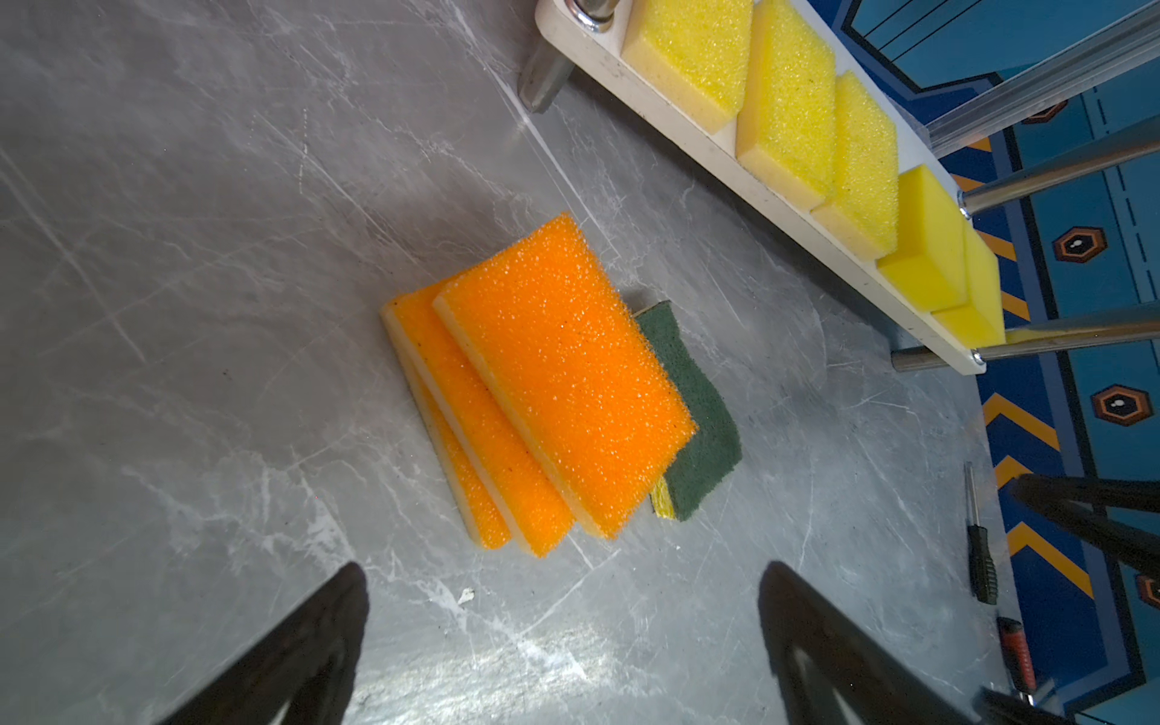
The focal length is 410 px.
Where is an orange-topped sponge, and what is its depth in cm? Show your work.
Pixel: (538, 318)
Edge pixels: (498, 255), (648, 492)
Size in pixels = √((648 − 498)² + (492 − 255)²) = 280 px
Physical size ≈ 11.2 cm
Depth = focal length × physical size ÷ size in pixels = 410 × 11.2 ÷ 280 = 16.4 cm
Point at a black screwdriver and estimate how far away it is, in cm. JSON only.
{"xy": [985, 580], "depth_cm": 44.5}
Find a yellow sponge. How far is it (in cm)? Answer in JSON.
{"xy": [686, 41], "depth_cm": 20.6}
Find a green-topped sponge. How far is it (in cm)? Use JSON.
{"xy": [710, 454], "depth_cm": 25.5}
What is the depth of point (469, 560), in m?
0.198
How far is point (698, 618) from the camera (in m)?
0.260
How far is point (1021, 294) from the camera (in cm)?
57.5
